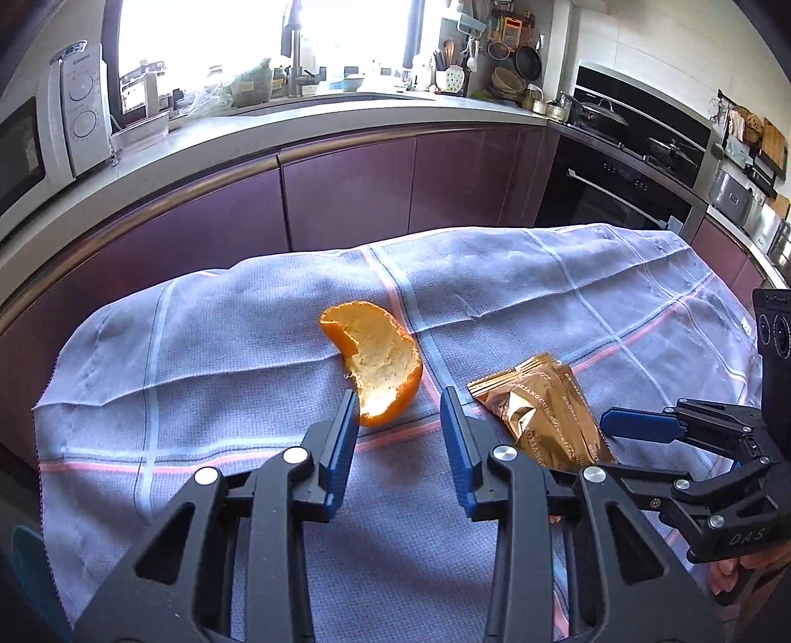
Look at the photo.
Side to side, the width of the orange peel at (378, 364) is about 4 cm.
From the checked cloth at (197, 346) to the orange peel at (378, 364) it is 11 cm.
